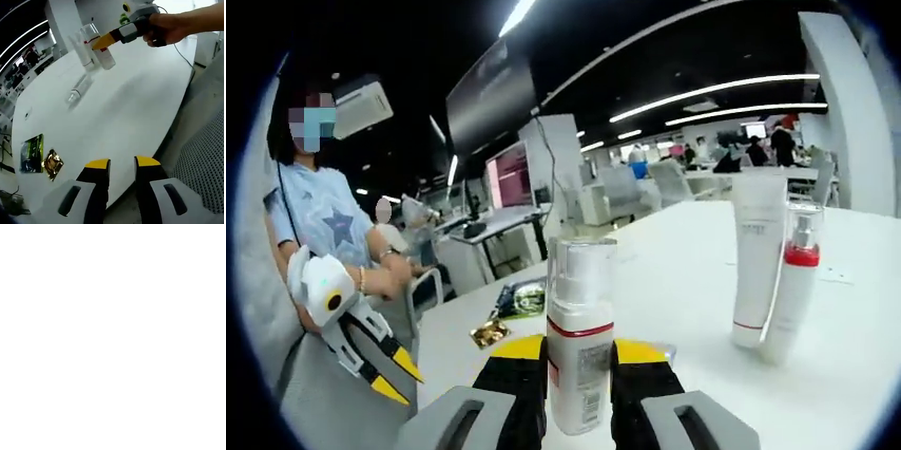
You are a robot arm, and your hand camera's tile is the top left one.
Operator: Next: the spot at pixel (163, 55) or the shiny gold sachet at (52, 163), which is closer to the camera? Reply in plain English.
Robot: The shiny gold sachet at (52, 163).
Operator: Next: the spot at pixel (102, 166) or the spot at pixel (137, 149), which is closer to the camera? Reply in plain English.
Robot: The spot at pixel (102, 166).
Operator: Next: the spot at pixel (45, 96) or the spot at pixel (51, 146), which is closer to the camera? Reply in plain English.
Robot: The spot at pixel (51, 146).
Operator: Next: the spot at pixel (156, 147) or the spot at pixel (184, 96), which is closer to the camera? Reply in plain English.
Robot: The spot at pixel (156, 147).
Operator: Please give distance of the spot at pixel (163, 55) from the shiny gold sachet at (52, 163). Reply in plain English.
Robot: Somewhere around 55.3 cm.
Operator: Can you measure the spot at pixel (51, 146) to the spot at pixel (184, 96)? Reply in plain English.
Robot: They're about 37.3 cm apart.
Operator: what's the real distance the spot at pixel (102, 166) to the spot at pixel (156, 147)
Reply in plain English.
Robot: Close to 11.0 cm.
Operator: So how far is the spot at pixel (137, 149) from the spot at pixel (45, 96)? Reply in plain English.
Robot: Roughly 44.9 cm in a straight line.
